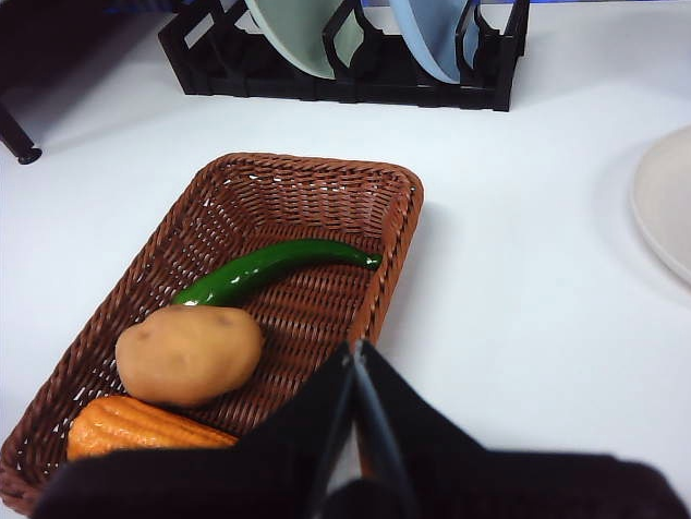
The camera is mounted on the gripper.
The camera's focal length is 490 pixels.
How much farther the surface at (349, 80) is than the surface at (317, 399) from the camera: 464 millimetres.
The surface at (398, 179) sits 381 millimetres from the camera.
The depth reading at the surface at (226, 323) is 314 millimetres.
